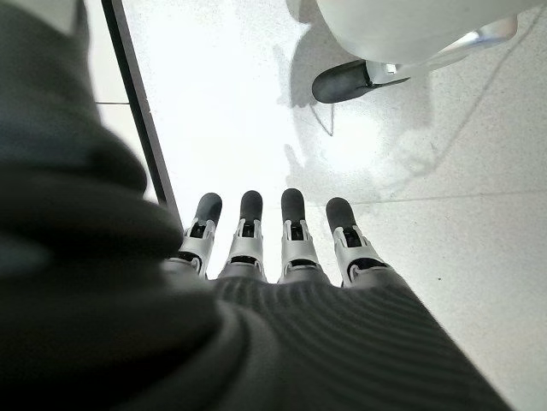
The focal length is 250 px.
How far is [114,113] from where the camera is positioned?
1.638 feet

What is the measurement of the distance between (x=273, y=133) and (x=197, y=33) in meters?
0.277

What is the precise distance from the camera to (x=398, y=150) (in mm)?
528

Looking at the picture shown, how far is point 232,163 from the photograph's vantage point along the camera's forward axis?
0.618 m

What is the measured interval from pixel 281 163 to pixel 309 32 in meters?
0.265

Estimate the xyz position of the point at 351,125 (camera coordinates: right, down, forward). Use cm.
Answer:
(21.6, -17.2, 54.3)

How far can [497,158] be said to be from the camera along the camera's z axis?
18.76 inches

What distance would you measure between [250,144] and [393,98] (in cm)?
30.9

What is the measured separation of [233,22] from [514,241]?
737mm

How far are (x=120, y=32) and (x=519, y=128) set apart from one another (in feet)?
2.613

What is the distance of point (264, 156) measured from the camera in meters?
0.600

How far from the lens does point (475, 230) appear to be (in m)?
0.517

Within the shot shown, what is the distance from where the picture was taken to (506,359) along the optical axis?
1.814ft

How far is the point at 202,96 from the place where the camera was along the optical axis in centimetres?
59.9

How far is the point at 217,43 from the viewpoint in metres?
0.562

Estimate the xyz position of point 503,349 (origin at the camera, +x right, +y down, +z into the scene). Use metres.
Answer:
(0.571, 0.324, 0.549)

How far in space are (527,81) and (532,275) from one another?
1.252 ft

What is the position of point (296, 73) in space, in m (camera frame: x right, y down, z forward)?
(0.098, -0.283, 0.543)
